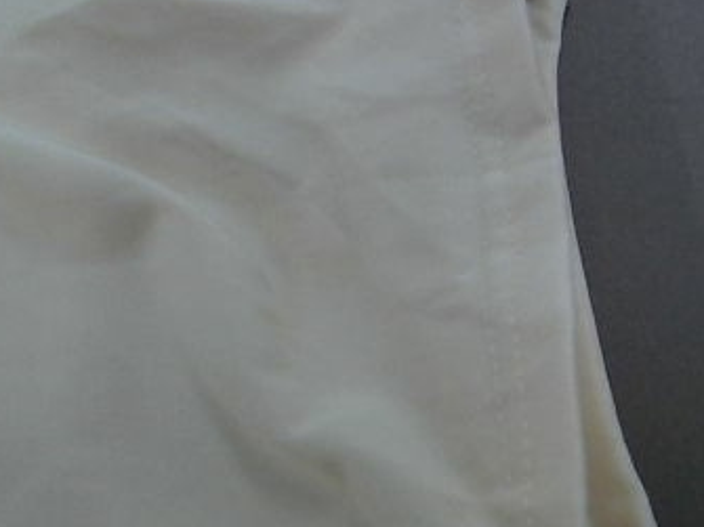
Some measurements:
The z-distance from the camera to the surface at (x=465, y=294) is 22 centimetres.
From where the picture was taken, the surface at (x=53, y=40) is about 27 centimetres away.
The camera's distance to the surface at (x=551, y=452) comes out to 19 centimetres.
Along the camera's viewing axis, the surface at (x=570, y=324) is 20 centimetres out.
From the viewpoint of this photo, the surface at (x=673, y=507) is 21 centimetres away.
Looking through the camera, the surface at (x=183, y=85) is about 26 centimetres away.
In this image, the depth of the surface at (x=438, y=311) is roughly 22 centimetres.
